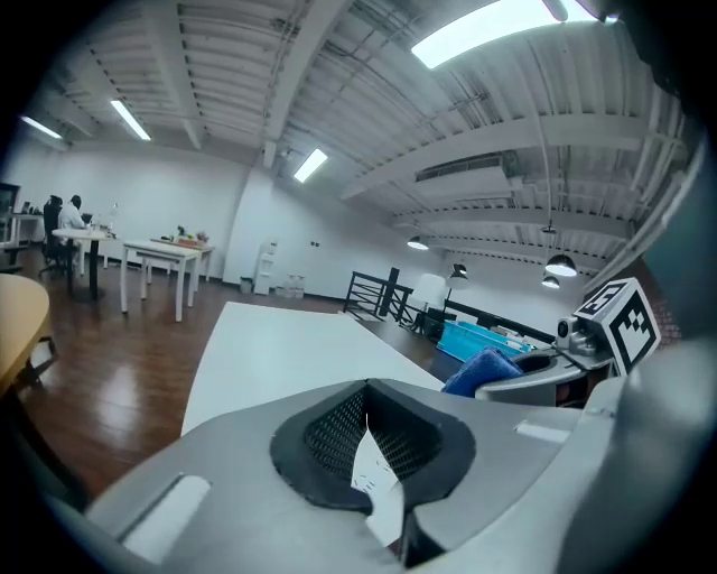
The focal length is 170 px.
Along the camera's viewing axis, the point at (x=294, y=332) is 0.54 meters out.
A string stretched from the point at (x=243, y=244) to the point at (x=426, y=142) would measure 3.59 meters.
The Euclidean distance from the point at (x=305, y=264) to the point at (x=294, y=332) measures 3.52 meters.
The point at (x=243, y=244) lies at roughly 2.91 meters from the camera.
Taking depth into account, the point at (x=290, y=164) and the point at (x=478, y=151) are 3.50 meters apart.
Between the point at (x=426, y=142) and the point at (x=290, y=164), the greater distance from the camera belongs to the point at (x=290, y=164).
Looking at the point at (x=478, y=151) and the point at (x=337, y=305), the one further back is the point at (x=337, y=305).
The z-distance from the camera to the point at (x=305, y=264) is 3.80 meters.
